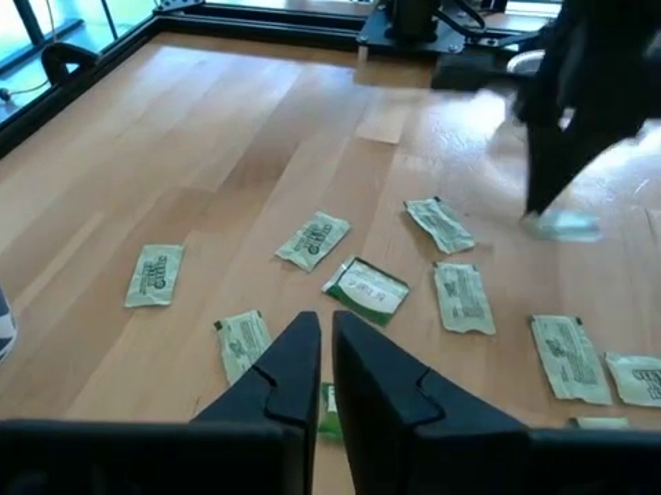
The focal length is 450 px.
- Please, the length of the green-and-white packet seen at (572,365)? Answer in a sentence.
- At its longest, the green-and-white packet seen at (572,365) measures roughly 0.057 m.
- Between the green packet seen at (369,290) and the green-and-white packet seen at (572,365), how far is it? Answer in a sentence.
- In the real scene, the green-and-white packet seen at (572,365) and the green packet seen at (369,290) are separated by 0.132 m, point to point.
